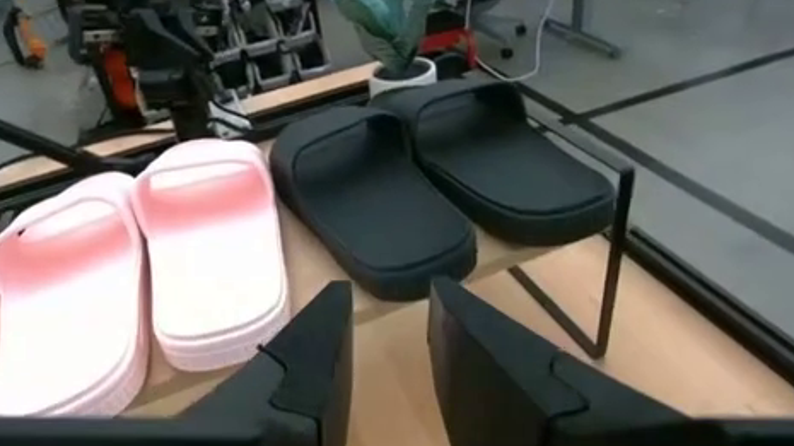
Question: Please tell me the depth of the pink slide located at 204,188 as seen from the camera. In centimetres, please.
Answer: Looks like 39.9 cm.

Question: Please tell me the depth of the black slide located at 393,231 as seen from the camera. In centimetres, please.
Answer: Looks like 34.2 cm.

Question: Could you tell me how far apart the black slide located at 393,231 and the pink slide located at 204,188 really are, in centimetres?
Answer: Close to 14.5 cm.

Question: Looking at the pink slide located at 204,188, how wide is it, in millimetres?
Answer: Probably around 85 mm.

